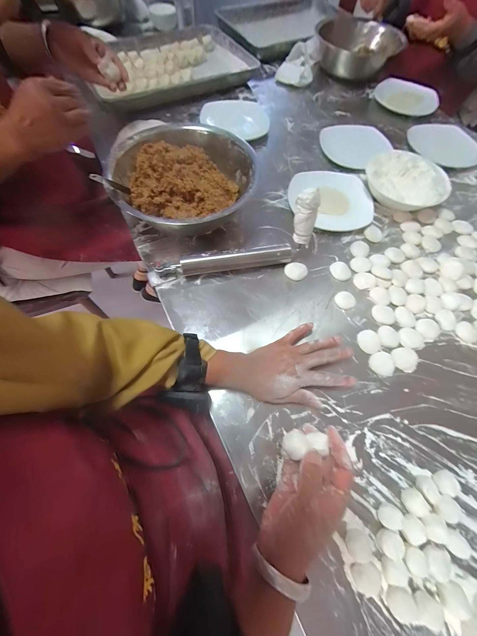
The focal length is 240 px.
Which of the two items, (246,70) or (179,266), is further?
(246,70)

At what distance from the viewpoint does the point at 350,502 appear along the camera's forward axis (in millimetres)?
315

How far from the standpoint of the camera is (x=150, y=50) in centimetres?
85.3

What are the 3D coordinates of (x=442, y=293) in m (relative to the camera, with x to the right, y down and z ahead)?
(0.375, -0.044, 0.444)

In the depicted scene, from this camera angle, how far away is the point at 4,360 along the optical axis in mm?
164

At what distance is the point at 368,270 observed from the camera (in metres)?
0.46

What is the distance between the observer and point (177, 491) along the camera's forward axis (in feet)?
0.98

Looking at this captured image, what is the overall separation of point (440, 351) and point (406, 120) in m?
0.72

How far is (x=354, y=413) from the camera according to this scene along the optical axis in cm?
36.2

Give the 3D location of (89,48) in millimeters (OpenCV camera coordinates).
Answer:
(-320, -579, 518)

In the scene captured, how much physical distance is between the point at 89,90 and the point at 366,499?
1057mm

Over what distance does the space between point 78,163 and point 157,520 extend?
886 mm

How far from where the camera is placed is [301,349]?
364 millimetres

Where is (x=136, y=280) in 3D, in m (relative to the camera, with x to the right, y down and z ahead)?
(-0.458, -0.168, 1.086)

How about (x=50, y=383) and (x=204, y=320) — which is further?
(x=204, y=320)

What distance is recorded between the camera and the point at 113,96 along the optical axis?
60.2cm

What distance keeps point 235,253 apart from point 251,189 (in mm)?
125

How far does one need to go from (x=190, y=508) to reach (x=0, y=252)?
0.62 metres

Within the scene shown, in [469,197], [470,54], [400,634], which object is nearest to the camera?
[400,634]

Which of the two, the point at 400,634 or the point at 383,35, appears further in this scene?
the point at 383,35

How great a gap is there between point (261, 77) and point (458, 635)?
123.4 centimetres

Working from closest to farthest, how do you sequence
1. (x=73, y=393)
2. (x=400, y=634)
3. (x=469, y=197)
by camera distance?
(x=73, y=393) → (x=400, y=634) → (x=469, y=197)

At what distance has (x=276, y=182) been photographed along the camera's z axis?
1.856ft
